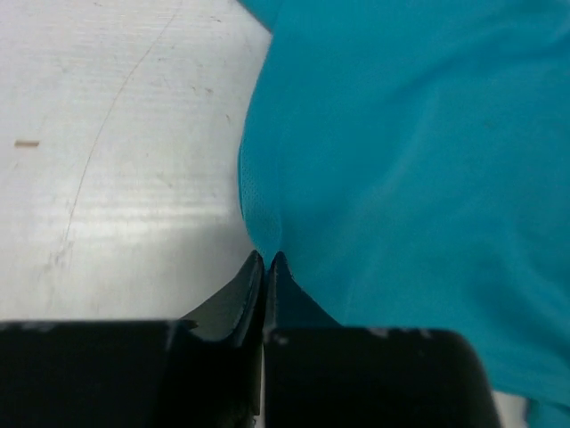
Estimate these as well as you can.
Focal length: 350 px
> How far does the teal cloth at (401,160) lie from the point of view of this shot (inches)?
I'd say 7.5 inches.
> Please report the distance between the lens and the spot at (385,68). Measure in inches.
Around 7.6 inches.
> If I'm looking through this camera, how far away is the spot at (120,301) (inches)?
Around 6.7 inches.
> Estimate how far from the lens the spot at (40,155) is. Measure in inches.
Roughly 6.5 inches.
> Find the depth of the spot at (29,160). Measure in inches.
About 6.5 inches from the camera.
> Tell me if the spot at (511,205) is beyond 20 inches from the camera. Reply YES or NO.
NO
